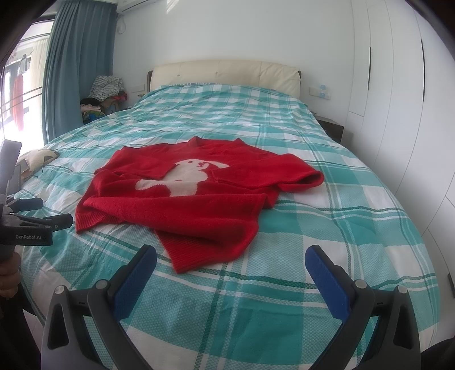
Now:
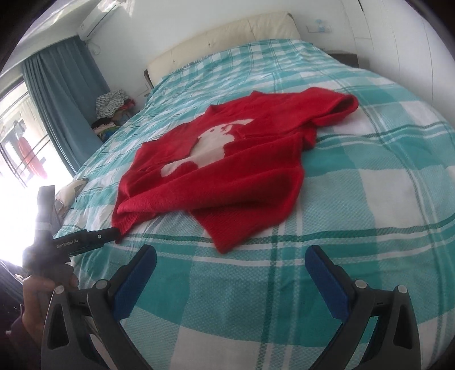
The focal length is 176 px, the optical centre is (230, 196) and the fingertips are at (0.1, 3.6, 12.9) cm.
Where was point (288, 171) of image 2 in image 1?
[245, 223]
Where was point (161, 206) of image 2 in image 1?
[132, 217]
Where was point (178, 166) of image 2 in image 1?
[153, 185]
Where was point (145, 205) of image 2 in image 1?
[116, 211]
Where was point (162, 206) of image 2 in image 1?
[133, 218]
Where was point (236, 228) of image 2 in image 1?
[193, 256]
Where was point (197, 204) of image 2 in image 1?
[164, 227]
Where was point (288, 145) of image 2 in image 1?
[252, 202]
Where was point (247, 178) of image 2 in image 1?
[212, 220]
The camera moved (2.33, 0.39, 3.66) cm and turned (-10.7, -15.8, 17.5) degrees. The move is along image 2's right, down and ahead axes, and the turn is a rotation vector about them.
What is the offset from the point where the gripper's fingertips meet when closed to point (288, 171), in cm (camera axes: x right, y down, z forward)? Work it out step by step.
Same point in image 1: (245, 223)
Lens distortion: too large to triangulate
Estimated depth ≈ 16.9 cm
Right of the camera ≈ 5.9 cm
Down from the camera ≈ -2.5 cm
Offset = (right, down, depth) - fingertips = (5.9, -2.5, 16.9) - (0.1, 3.6, 12.9) = (5.8, -6.1, 4.0) cm
Would the fingertips close on that exact spot? no
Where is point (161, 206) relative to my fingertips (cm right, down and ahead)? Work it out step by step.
Same point in image 1: (132, 217)
Lens distortion: too large to triangulate
Estimated depth ≈ 22.2 cm
Right of the camera ≈ -9.2 cm
Down from the camera ≈ 1.4 cm
Offset = (right, down, depth) - fingertips = (-9.2, 1.4, 22.2) - (0.1, 3.6, 12.9) = (-9.3, -2.2, 9.3) cm
Would the fingertips close on that exact spot? no
